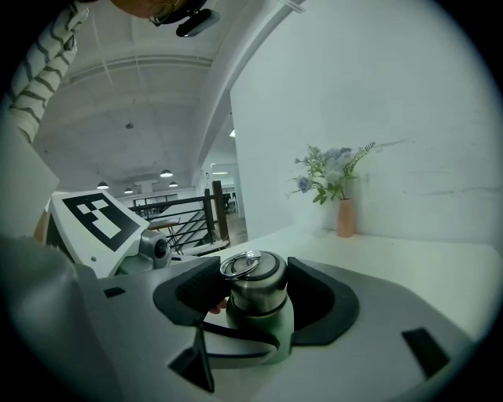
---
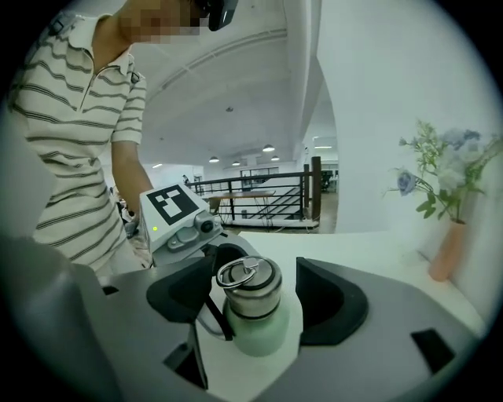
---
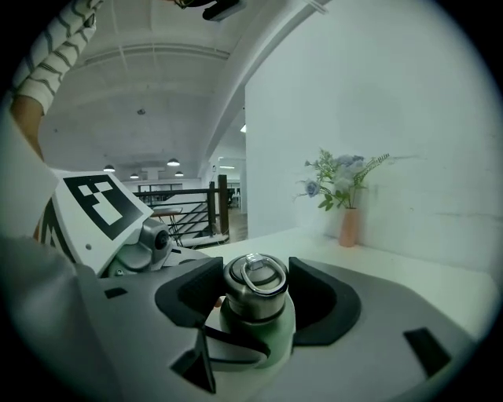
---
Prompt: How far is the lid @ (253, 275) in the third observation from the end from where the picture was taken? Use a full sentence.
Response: The lid @ (253, 275) in the third observation from the end appears at a camera distance of 8.7 cm.

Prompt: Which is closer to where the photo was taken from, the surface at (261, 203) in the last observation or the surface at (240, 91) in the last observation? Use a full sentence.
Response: Between the surface at (261, 203) in the last observation and the surface at (240, 91) in the last observation, the one more in the foreground is the surface at (261, 203) in the last observation.

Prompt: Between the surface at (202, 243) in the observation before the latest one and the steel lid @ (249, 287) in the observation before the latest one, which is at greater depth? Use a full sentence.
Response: Of the pair the surface at (202, 243) in the observation before the latest one and the steel lid @ (249, 287) in the observation before the latest one, the one farther out is the surface at (202, 243) in the observation before the latest one.

